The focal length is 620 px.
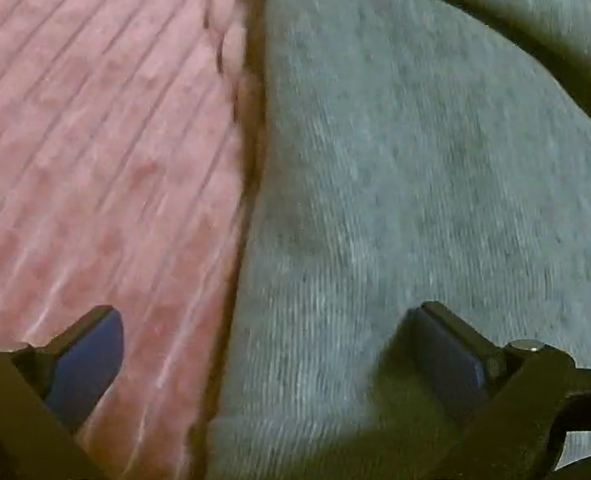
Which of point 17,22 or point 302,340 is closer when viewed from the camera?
point 302,340

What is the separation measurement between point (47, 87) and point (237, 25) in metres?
0.072

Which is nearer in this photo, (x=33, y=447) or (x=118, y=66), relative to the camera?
(x=33, y=447)

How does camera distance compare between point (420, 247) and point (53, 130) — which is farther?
point (53, 130)

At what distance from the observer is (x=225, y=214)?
7.54 inches

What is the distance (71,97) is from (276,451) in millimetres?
129

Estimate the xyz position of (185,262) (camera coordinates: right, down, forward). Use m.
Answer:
(-0.033, 0.007, 0.184)

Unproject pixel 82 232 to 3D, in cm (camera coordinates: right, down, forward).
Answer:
(-6.3, -0.1, 17.8)

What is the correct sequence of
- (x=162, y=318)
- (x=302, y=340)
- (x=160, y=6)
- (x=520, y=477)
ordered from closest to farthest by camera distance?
1. (x=520, y=477)
2. (x=302, y=340)
3. (x=162, y=318)
4. (x=160, y=6)

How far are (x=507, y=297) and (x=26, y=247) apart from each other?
0.134 meters

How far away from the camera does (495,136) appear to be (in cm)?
17.1

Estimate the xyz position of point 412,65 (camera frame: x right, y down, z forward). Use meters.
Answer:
(0.034, -0.050, 0.175)

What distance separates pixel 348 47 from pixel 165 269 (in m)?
0.084

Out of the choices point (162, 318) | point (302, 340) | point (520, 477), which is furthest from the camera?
point (162, 318)

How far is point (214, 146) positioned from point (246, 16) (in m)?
0.056

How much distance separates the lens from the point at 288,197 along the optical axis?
0.158m

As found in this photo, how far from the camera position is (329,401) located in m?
0.140

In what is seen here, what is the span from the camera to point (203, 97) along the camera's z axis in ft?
0.669

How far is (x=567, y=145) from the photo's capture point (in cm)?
17.7

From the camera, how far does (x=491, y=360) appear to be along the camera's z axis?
0.355 ft

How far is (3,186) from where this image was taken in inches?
6.83

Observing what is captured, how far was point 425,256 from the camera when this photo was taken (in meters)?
0.157
